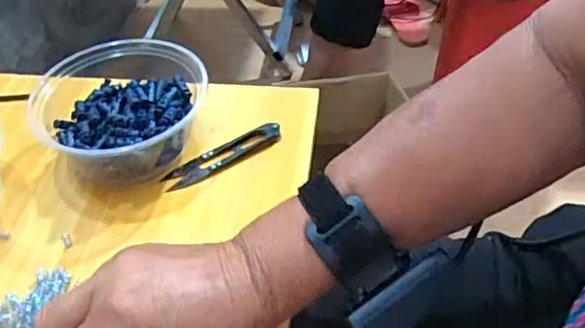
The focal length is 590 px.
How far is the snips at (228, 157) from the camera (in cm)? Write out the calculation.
Edges: (163, 182), (279, 124)
Actual size ≈ 10.4 cm
Apparent size = √((279 − 163)² + (182 − 124)²) = 130 px
Depth = focal length × actual size / apparent size = 590 × 10.4 / 130 = 47.2 cm
